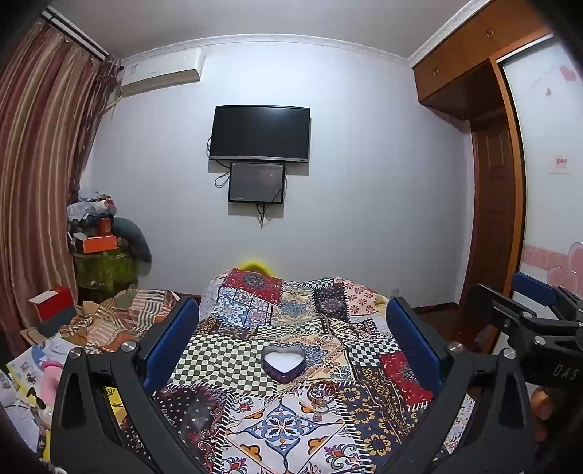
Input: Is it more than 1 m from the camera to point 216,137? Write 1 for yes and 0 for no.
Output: 1
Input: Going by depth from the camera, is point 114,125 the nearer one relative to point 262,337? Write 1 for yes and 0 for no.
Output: 0
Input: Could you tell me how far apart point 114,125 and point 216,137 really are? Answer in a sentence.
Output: In the real scene, point 114,125 and point 216,137 are separated by 1.19 m, point to point.
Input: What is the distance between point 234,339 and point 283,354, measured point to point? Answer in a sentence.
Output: The distance separating point 234,339 and point 283,354 is roughly 0.14 m.
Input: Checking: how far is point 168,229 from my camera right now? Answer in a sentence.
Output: The distance from the camera to point 168,229 is 1.62 m.
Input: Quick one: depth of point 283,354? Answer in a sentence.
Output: Measured from the camera, point 283,354 is 0.48 m away.
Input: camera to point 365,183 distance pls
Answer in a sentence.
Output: Along the camera's viewing axis, point 365,183 is 1.69 m out.
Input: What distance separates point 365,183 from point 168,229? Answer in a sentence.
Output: The real-world distance between point 365,183 and point 168,229 is approximately 1.63 m.
